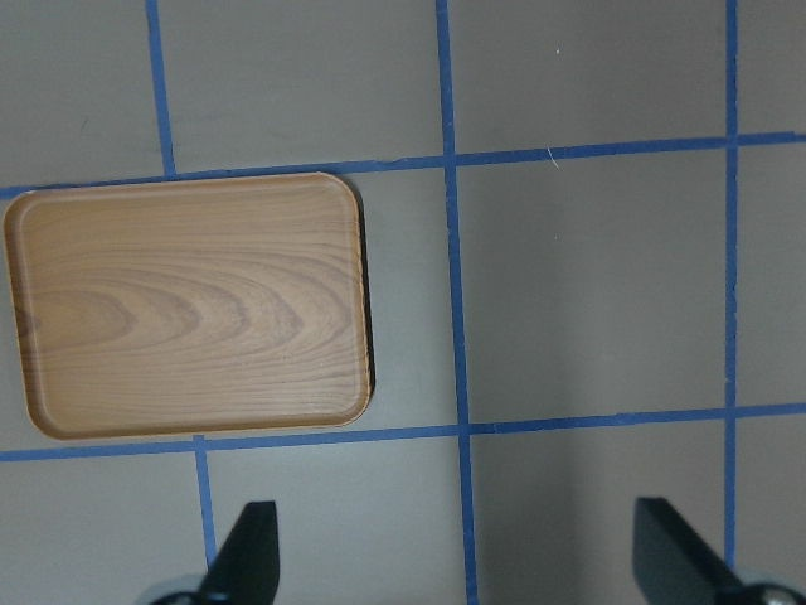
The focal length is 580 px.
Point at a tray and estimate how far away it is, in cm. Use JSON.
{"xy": [199, 305], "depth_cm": 52.0}
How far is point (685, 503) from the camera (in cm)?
53.2
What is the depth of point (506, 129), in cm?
50.0
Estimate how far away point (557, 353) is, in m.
0.52
